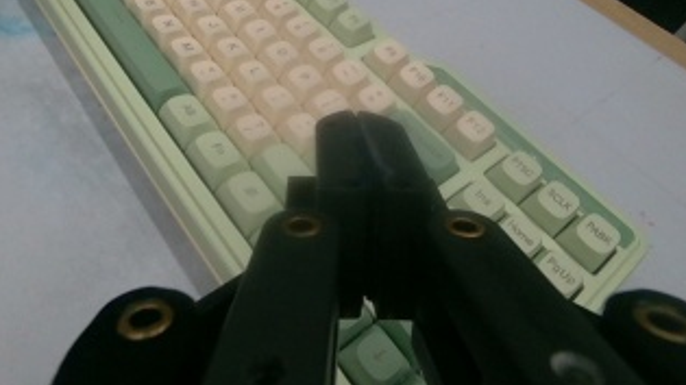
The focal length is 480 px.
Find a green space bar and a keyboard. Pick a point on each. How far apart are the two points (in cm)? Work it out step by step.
Green space bar: pixel (155, 79), depth ~ 20.5 cm
Keyboard: pixel (227, 48), depth ~ 22.5 cm
Difference across the image ~ 3.2 cm
Depth difference = 22.5 - 20.5 = 2.0 cm
Distance = sqrt(difference across the image**2 + depth difference**2) = sqrt(3.2**2 + 2.0**2) = 3.8 cm
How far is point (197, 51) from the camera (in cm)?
22.1
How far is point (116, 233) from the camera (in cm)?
18.6
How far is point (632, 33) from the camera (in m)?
0.415
